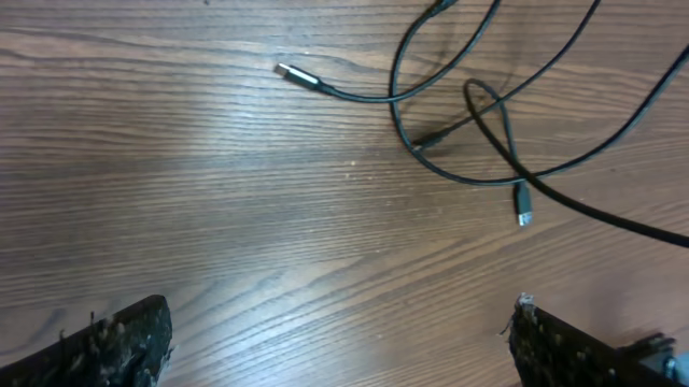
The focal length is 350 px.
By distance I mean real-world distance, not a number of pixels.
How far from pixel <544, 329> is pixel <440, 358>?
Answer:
31.1 cm
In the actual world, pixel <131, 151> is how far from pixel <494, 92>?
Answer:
29.3 cm
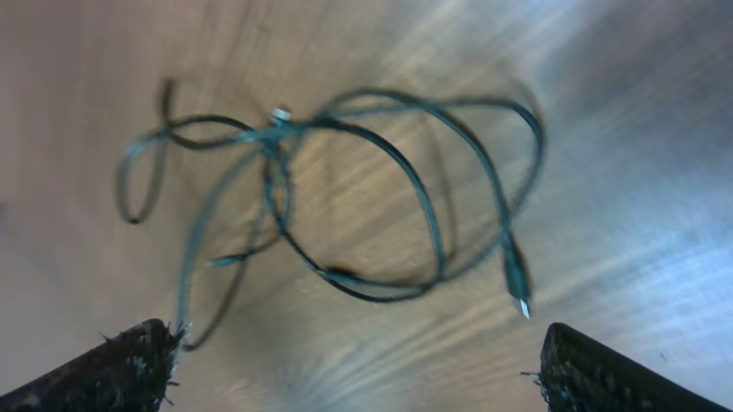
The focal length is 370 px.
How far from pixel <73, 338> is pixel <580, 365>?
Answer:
101.1 cm
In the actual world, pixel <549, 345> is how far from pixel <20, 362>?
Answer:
100.3 cm
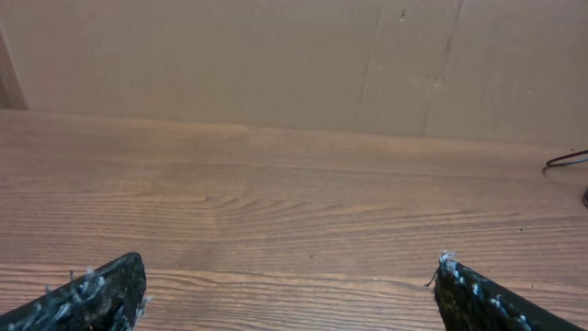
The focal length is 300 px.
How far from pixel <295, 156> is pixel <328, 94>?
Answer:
16.5 cm
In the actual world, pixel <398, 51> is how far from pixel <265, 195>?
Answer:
37.6 cm
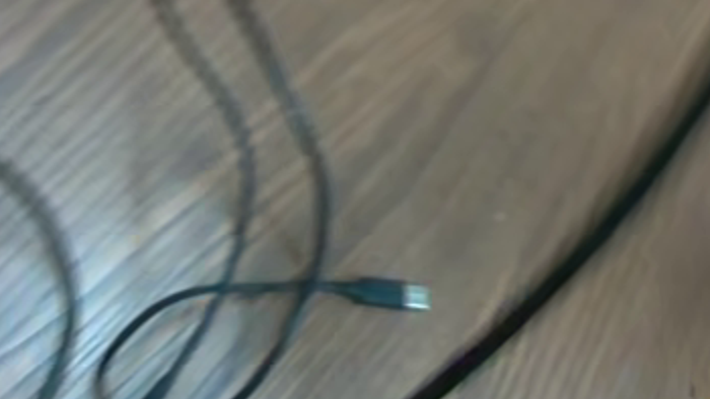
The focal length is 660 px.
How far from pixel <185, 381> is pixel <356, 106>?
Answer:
17.6 cm
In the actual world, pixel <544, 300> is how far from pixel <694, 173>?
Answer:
16.7 cm
